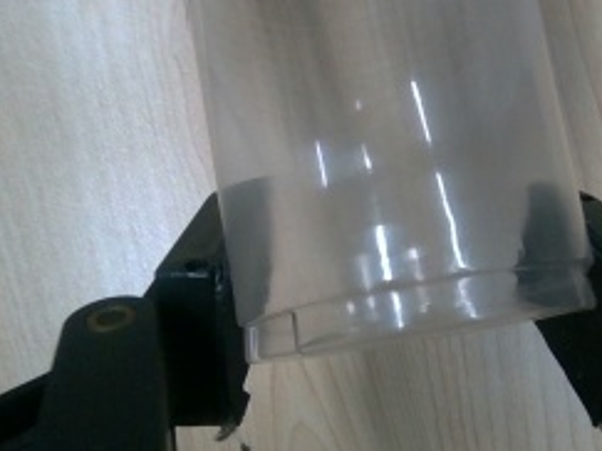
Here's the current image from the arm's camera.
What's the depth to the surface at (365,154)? 7.2 cm
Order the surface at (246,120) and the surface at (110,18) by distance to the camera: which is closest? The surface at (246,120)
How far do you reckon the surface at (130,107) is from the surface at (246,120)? 10.5 cm
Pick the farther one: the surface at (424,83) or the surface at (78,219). The surface at (78,219)
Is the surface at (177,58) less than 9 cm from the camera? No
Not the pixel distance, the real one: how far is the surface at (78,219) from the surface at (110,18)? 6.4 cm
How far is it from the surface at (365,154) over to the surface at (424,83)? 1.3 cm
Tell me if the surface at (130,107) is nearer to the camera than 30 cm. Yes
